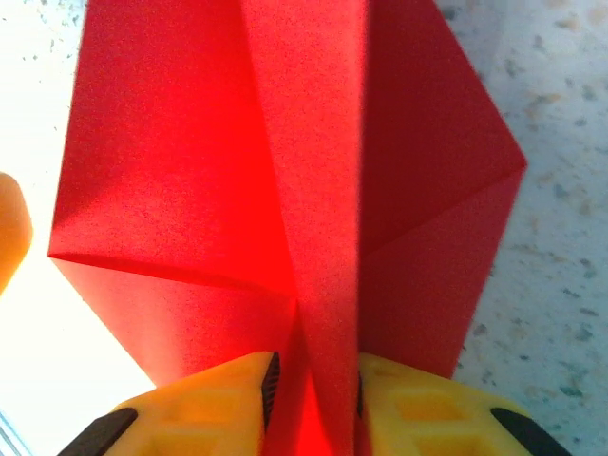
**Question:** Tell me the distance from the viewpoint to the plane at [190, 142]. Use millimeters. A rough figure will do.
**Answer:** 100

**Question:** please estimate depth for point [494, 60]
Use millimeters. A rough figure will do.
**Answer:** 64

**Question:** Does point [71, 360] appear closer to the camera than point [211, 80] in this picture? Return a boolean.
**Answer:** False

